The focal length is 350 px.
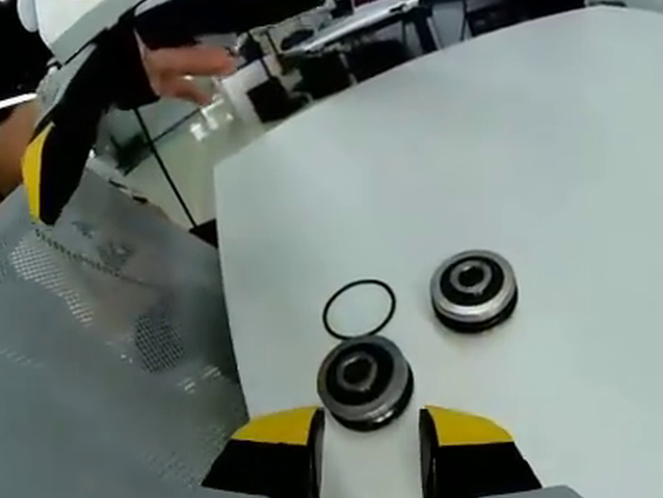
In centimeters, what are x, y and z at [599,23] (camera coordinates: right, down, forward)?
(55.9, -48.8, 46.1)

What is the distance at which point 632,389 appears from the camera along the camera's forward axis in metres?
0.094

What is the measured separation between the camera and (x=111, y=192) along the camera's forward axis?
11.06 inches

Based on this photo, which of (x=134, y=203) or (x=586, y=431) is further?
(x=134, y=203)

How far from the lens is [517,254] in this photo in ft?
0.574

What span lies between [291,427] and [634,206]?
0.725ft

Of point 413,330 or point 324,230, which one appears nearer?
point 413,330

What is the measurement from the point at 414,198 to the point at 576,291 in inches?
5.53

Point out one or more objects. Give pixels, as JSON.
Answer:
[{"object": "loose black rubber ring", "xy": [360, 307]}]

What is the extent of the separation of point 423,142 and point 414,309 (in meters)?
0.194

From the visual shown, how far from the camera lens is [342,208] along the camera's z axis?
0.285 meters

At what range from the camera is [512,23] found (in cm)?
161.1

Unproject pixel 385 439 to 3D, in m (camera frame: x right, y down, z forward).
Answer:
(0.021, 0.083, 0.135)

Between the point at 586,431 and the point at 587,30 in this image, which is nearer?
the point at 586,431

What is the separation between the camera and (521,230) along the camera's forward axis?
186 mm

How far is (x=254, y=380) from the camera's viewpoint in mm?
190

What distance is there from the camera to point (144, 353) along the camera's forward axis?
198mm

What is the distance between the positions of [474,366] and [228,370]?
174 millimetres
